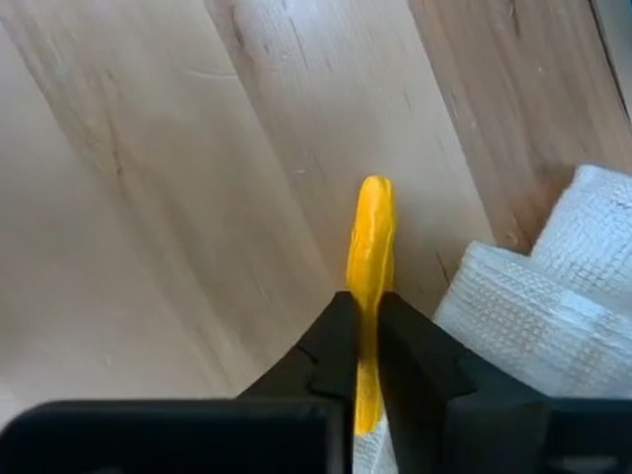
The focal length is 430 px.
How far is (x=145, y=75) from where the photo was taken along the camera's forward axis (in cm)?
10.3

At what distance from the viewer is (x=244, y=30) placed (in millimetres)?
102

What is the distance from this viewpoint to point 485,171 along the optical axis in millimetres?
110

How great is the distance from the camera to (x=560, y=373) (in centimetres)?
7.5

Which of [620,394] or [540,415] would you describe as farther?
[620,394]

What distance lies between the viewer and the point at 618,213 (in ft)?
0.284

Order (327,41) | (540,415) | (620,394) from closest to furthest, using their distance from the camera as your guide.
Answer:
(540,415) < (620,394) < (327,41)

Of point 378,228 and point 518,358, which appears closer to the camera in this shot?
point 518,358

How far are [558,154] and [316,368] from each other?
0.288 feet

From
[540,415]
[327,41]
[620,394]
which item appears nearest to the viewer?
[540,415]

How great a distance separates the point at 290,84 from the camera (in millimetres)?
105

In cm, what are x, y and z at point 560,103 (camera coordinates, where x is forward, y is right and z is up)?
(10.7, 6.3, 3.5)

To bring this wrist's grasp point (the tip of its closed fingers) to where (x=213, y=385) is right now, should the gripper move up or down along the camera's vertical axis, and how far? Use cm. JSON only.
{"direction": "down", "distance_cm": 2.1}

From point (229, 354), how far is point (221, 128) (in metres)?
0.060

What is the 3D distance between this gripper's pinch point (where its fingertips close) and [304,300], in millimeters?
19

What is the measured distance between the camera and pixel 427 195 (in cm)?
11.1

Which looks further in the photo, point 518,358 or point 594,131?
point 594,131

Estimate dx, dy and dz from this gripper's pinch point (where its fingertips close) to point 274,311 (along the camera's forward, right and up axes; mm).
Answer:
(6, -26, 0)

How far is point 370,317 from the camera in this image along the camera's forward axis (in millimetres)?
104

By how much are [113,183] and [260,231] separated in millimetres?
38

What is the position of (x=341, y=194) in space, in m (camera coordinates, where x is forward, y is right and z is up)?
(0.110, 0.007, 0.011)

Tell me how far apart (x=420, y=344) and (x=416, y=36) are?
0.074 m

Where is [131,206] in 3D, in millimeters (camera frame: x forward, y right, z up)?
(109, -46, 8)

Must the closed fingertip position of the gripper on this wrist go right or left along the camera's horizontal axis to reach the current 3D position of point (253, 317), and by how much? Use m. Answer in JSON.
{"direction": "left", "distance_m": 0.032}

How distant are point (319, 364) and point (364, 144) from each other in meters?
0.060

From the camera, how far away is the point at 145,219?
11.0cm

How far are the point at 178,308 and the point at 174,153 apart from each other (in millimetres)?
40
